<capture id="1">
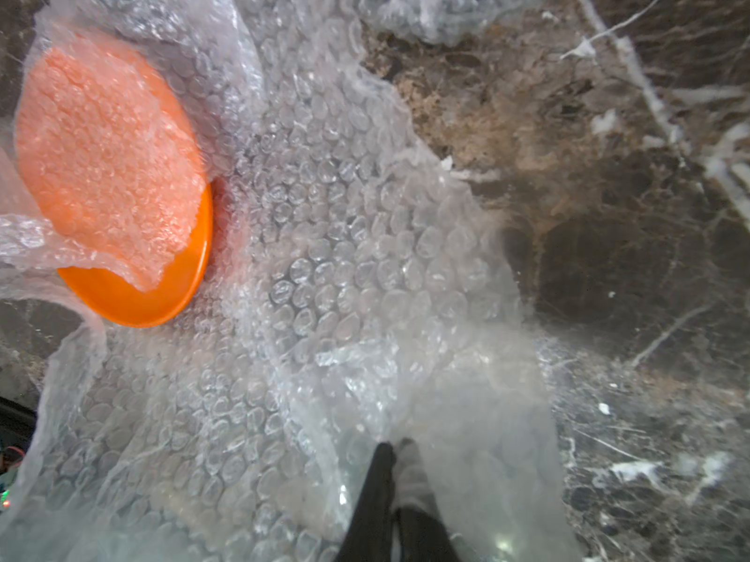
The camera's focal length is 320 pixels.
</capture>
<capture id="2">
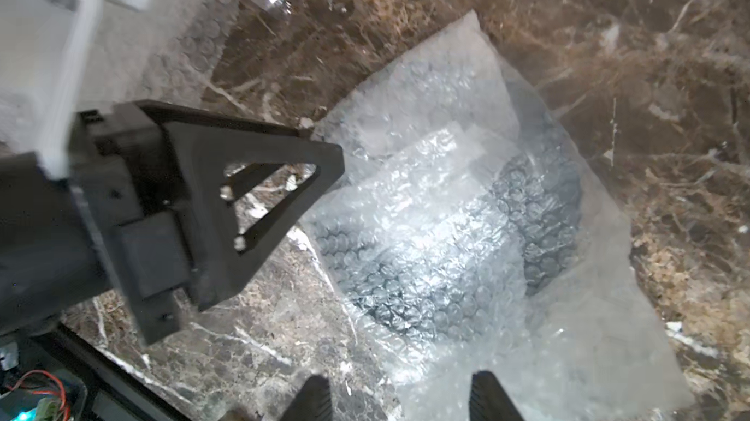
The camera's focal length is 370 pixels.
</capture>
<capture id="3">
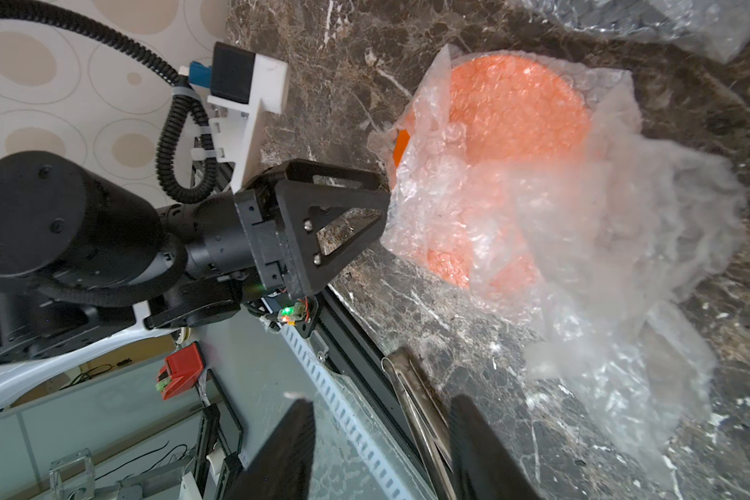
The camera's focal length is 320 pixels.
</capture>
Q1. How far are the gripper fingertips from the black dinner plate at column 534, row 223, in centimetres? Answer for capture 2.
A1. 13.8cm

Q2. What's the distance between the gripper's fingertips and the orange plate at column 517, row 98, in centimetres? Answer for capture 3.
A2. 18.1cm

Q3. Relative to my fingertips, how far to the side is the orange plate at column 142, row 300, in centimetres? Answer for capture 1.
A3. left by 15.9cm

